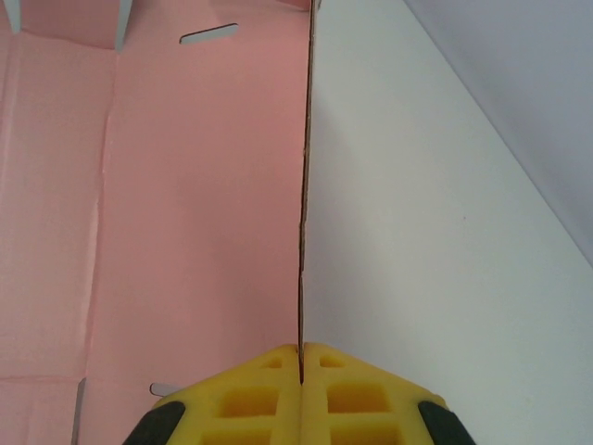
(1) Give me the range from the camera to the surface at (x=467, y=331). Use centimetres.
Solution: It's about 28.3 cm away.
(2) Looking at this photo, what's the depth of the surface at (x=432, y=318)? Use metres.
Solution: Approximately 0.274 m.
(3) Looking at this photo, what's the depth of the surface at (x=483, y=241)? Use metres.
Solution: Maybe 0.346 m.
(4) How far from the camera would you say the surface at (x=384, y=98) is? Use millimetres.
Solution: 380 mm.
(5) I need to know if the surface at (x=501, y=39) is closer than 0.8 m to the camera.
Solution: yes
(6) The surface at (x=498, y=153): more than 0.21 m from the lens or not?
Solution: yes
